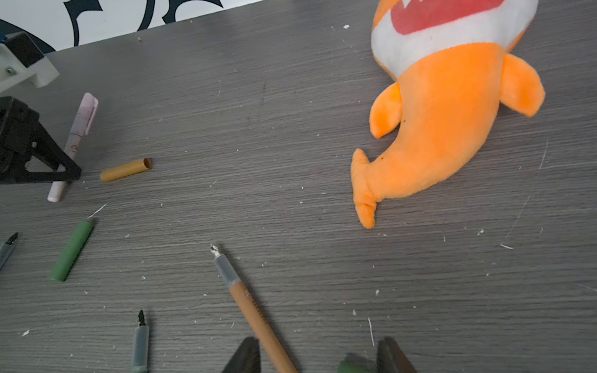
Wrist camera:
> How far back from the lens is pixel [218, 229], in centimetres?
27.0
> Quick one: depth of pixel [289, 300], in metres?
0.218
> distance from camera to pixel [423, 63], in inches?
8.0
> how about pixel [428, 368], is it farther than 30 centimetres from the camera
No.
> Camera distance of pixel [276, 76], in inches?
13.9
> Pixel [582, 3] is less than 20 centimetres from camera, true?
No.
